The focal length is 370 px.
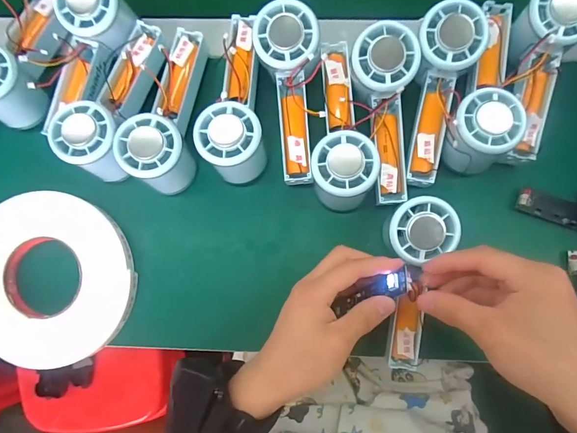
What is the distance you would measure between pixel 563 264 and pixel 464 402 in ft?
0.66

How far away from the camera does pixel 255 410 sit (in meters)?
0.28

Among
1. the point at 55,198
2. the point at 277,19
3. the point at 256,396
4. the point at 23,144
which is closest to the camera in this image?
the point at 256,396

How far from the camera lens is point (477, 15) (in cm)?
32.5

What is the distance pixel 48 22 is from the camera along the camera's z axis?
0.40 metres

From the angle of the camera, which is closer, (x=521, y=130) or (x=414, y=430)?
(x=521, y=130)

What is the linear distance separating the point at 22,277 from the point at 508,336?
45.1 cm

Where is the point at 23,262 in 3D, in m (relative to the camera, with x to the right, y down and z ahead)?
(-0.273, 0.051, 0.398)

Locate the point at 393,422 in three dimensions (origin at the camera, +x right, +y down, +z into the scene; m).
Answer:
(0.114, 0.223, 0.369)

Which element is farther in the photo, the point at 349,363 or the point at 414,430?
the point at 349,363

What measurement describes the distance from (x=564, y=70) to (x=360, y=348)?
0.38 metres

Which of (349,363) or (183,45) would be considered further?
(349,363)

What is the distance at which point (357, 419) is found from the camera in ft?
1.26

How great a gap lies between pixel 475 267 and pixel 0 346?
42.2 cm

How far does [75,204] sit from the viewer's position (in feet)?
1.24

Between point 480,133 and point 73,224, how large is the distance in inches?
15.08

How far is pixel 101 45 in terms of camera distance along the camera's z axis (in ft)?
1.26

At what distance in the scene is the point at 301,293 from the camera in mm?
283

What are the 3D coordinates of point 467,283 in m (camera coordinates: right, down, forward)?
(0.146, 0.056, 0.288)

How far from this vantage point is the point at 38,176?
0.43 metres

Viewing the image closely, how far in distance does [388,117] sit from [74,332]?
1.186 ft

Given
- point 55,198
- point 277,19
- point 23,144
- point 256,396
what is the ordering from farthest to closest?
point 23,144 → point 55,198 → point 277,19 → point 256,396

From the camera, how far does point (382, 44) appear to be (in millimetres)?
330
